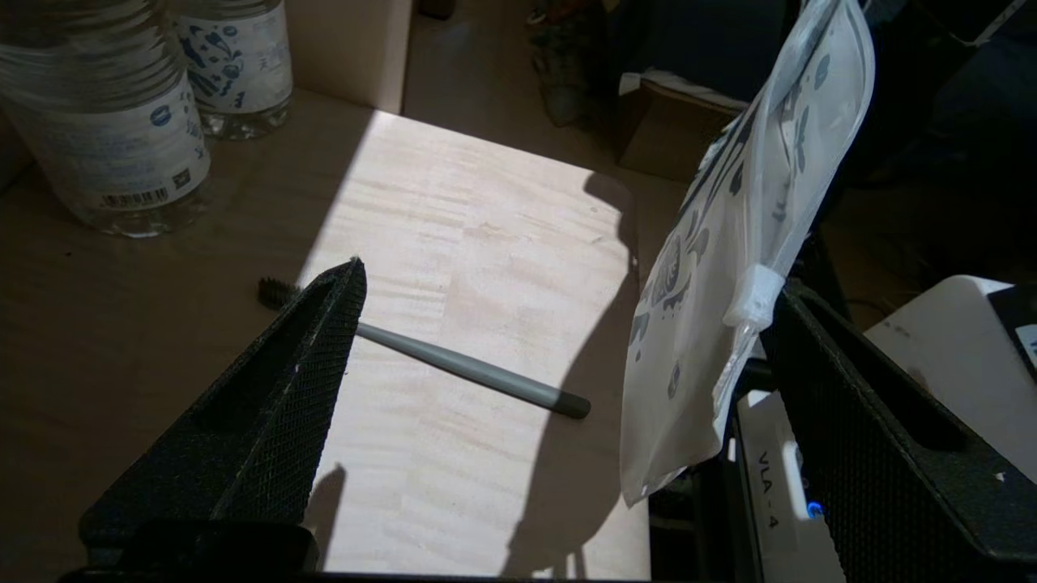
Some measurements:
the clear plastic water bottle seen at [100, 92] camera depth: 8.0 inches
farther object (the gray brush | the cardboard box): The cardboard box
